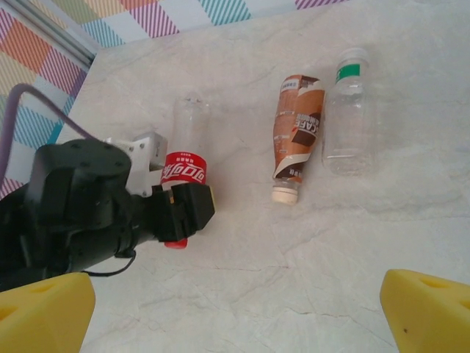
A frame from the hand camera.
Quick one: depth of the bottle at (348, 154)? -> 0.314 m
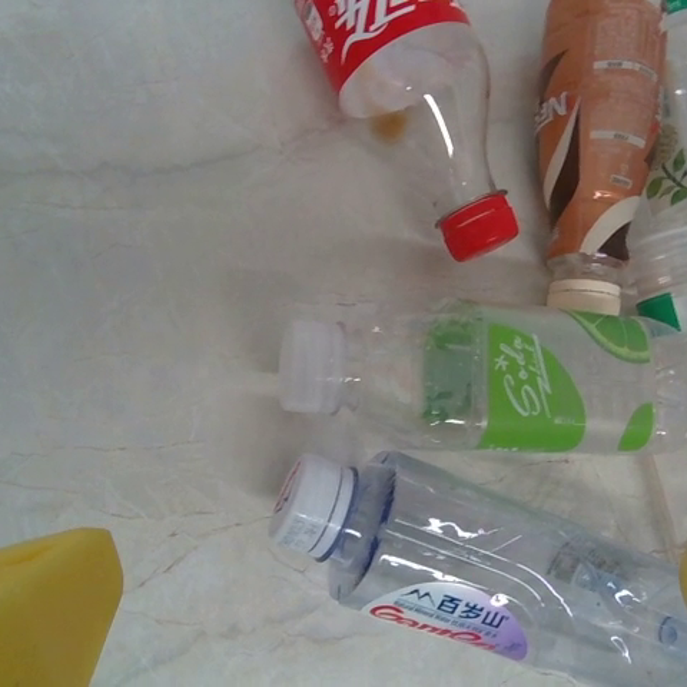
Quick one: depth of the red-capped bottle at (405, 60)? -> 0.209 m
